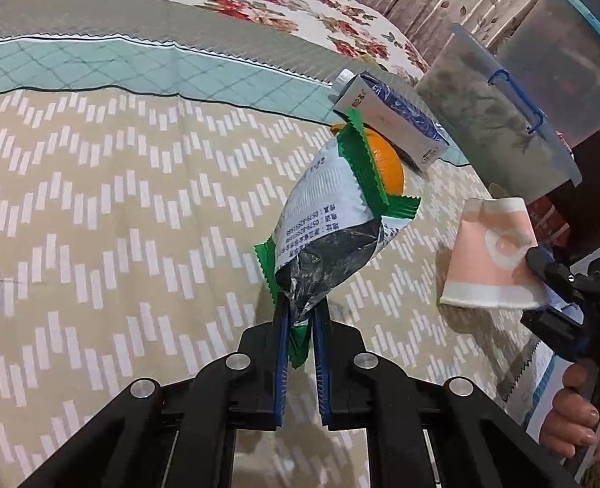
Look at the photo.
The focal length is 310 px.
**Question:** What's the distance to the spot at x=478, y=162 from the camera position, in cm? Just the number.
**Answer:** 62.0

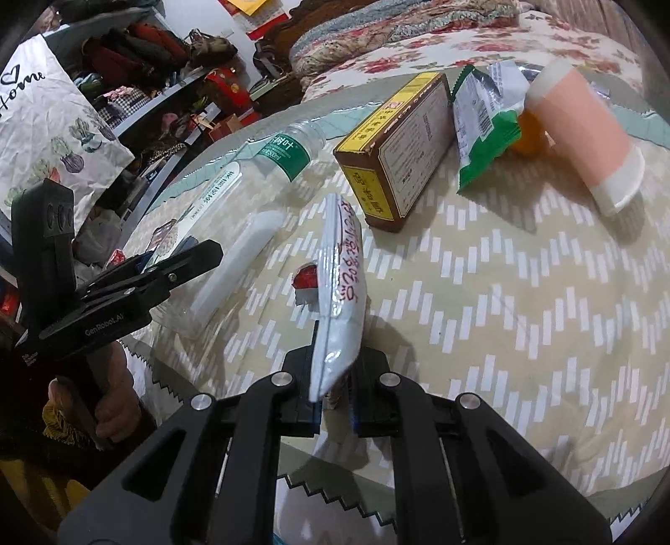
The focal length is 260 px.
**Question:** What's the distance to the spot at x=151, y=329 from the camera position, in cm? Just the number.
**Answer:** 23.5

